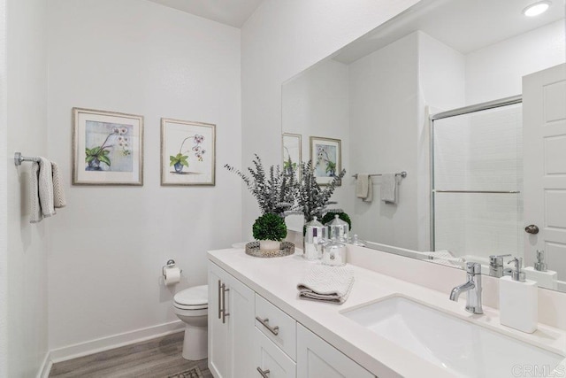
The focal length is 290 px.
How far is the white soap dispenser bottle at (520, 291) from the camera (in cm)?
79.6
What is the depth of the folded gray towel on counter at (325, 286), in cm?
107.0
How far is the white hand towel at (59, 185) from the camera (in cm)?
169.9
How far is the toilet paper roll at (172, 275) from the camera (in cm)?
233.2
